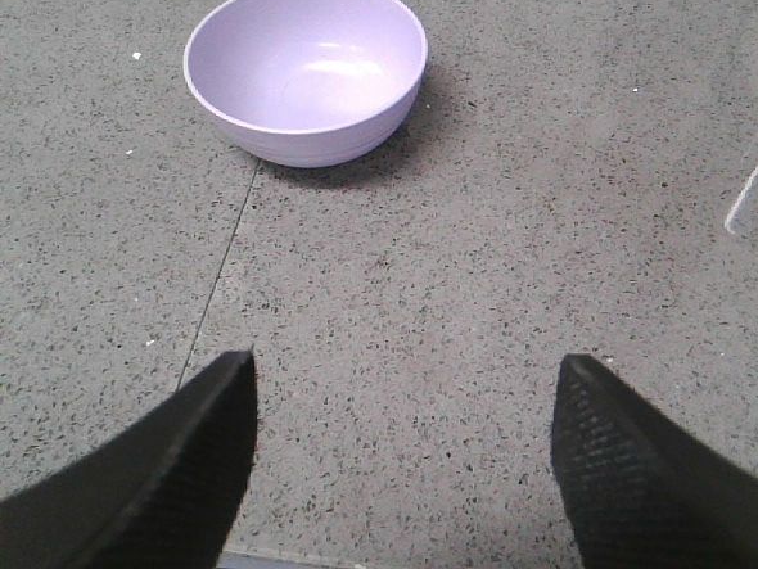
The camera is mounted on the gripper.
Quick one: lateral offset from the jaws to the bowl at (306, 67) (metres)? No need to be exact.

left 0.06 m

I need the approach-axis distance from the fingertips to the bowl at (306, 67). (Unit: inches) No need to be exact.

around 12 in

